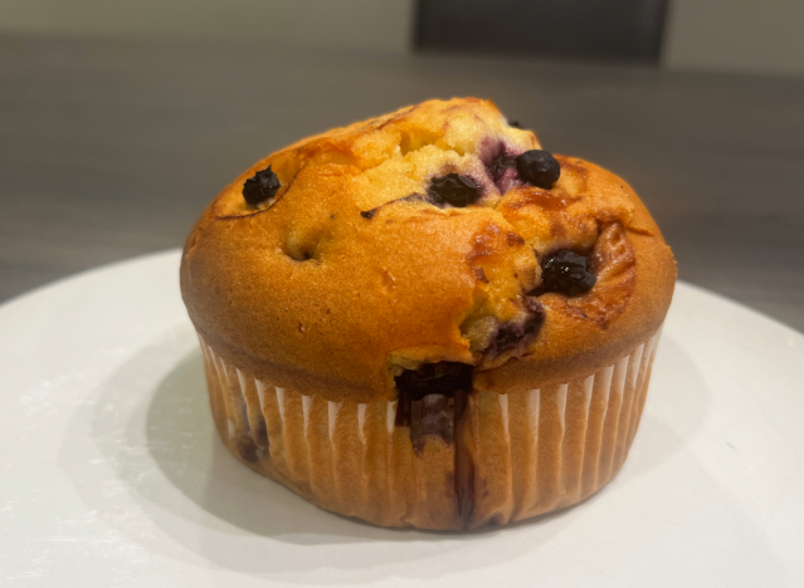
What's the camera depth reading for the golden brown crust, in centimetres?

17.1 centimetres

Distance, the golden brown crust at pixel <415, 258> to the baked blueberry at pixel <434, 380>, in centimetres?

1.9 centimetres

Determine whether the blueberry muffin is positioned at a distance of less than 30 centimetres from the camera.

yes

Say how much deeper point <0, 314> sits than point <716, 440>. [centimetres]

3.3 centimetres

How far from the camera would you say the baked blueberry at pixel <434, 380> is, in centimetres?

17.3 centimetres

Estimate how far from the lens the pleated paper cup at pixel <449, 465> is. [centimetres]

17.9 centimetres

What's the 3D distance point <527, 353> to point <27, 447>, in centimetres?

9.2 centimetres

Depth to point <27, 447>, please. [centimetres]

19.6 centimetres

